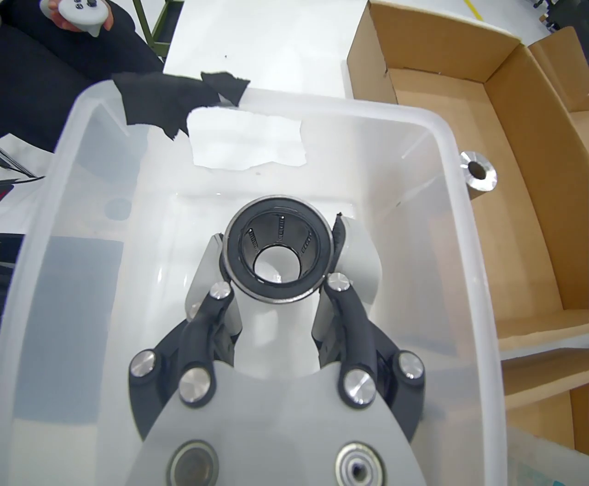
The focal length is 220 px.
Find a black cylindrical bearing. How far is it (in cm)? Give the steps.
Location: (277, 211)
Edges: (225, 232), (329, 266)
Span in pixels = √((329 - 225)² + (266 - 232)²) = 109 px
Physical span ≈ 5.1 cm
Distance from the camera = focal length × physical span / span in pixels = 220 × 5.1 / 109 = 10.3 cm
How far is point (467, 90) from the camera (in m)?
0.269
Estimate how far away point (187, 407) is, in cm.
5.3
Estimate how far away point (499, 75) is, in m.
0.255
